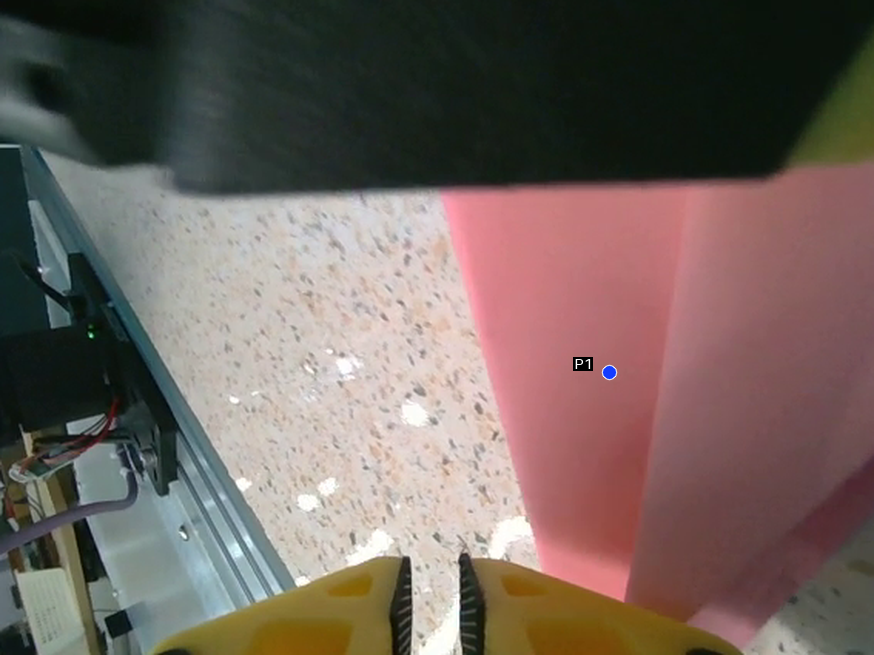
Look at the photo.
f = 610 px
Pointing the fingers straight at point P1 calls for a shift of three centimetres right and two centimetres up.
